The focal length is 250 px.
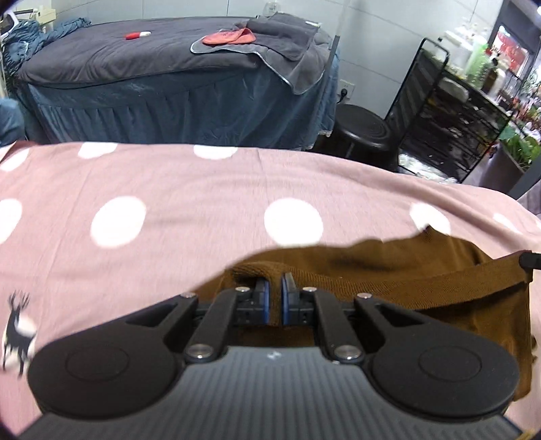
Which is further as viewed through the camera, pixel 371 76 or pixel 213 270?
pixel 371 76

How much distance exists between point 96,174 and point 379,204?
1.281ft

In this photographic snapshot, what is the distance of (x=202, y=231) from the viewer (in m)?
0.258

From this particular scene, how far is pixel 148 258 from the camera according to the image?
22.8 cm

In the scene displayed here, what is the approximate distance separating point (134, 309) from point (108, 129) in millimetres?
892

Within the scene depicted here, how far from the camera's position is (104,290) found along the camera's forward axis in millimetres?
197

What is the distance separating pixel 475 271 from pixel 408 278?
0.079m

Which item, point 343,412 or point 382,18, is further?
point 382,18

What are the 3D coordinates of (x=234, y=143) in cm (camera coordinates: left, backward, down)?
(12.0, -74.2, -23.4)

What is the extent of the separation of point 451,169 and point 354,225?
2.745 ft

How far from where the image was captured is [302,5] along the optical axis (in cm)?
86.1

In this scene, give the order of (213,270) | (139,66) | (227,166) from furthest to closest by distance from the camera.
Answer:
(139,66), (227,166), (213,270)

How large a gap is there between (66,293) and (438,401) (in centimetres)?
28.9

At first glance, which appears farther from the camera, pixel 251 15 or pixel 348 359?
pixel 251 15

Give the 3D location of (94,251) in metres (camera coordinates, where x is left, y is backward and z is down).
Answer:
(0.190, -0.217, 0.034)

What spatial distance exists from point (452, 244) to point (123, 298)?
1.284 ft

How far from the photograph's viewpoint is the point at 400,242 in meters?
0.276

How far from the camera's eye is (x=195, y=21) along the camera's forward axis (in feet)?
2.674

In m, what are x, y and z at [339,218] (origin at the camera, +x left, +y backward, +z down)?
(-0.080, -0.298, -0.001)

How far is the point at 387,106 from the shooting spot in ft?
3.828

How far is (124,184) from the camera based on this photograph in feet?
0.911

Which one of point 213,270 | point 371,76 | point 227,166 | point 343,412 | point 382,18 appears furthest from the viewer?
point 371,76

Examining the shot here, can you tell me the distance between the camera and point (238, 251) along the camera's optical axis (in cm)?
25.1
